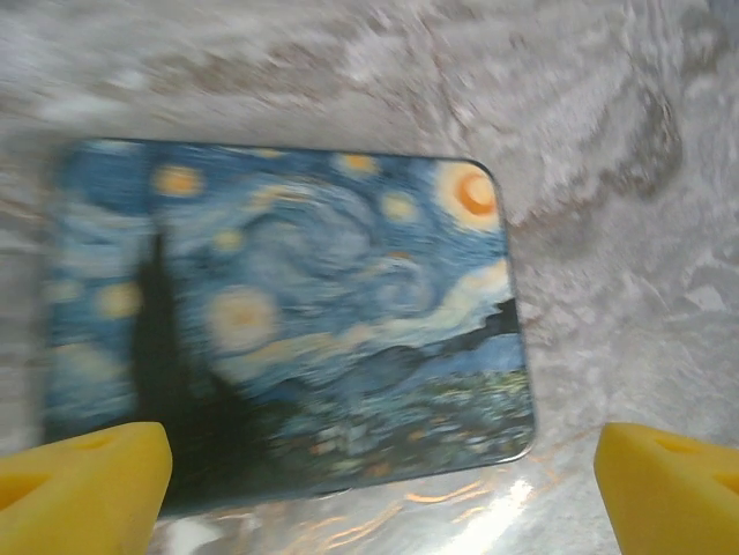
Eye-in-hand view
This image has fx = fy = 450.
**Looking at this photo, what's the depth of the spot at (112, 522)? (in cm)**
Roughly 7.6 centimetres.

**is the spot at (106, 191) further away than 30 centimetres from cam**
no

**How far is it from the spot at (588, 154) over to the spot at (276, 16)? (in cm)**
That's roughly 23.3 centimetres.

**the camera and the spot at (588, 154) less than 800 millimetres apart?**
yes

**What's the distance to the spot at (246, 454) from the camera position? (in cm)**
Maybe 14.9 centimetres.

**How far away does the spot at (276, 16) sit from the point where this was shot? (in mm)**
280 millimetres.

